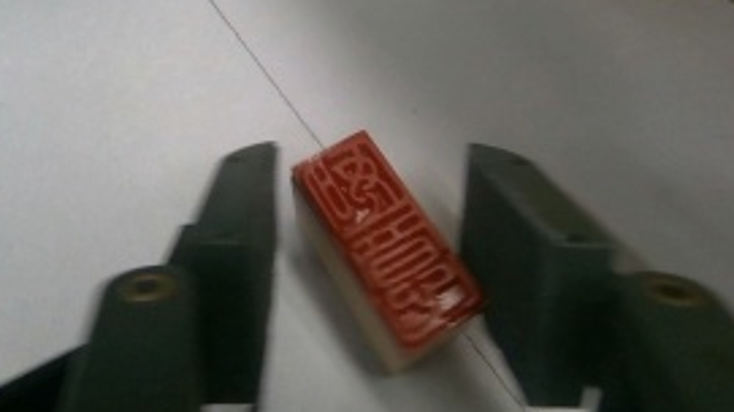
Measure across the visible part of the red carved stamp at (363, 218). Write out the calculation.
Physical size ≈ 3.5 cm
Edges: (321, 153), (441, 340)
Apparent size = √((441 − 321)² + (340 − 153)²) = 222 px
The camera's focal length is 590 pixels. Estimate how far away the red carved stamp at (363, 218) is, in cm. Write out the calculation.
Distance from the camera = focal length × physical size ÷ apparent size = 590 × 3.5 ÷ 222 = 9.3 cm
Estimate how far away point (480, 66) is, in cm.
13.4
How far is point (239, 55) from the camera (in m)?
0.138
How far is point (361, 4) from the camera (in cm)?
14.3
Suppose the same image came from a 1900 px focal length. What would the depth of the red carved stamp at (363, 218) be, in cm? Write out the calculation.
Distance from the camera = focal length × physical size ÷ apparent size = 1900 × 3.5 ÷ 222 = 30.0 cm
